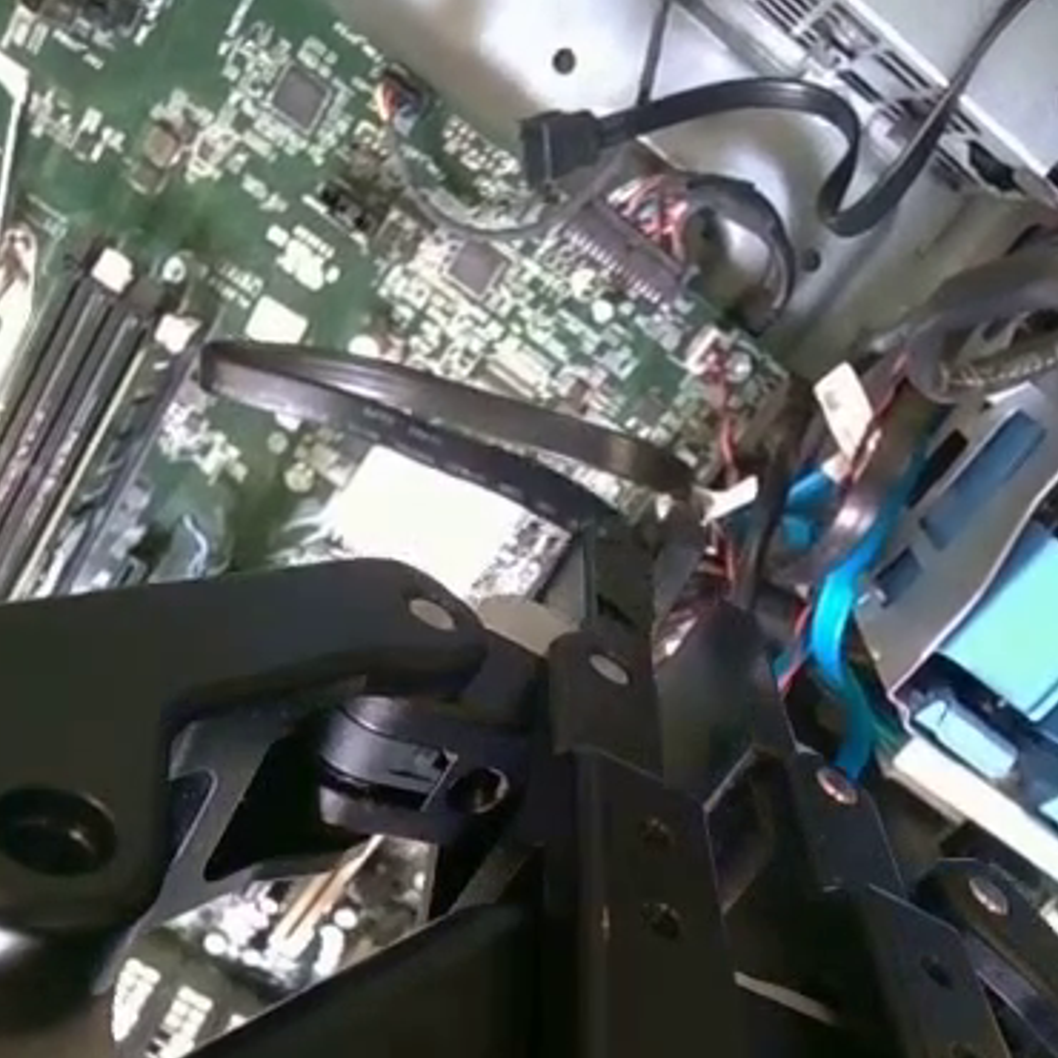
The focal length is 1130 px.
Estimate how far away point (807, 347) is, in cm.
31.5
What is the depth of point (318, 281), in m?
0.301
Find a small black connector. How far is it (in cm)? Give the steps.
Location: (564, 144)
Edges: (522, 153), (601, 138)
Apparent size = √((601 - 522)² + (153 - 138)²) = 80 px
True size ≈ 1.9 cm
Depth = focal length · true size / apparent size = 1130 · 1.9 / 80 = 26.8 cm
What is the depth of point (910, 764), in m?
0.204
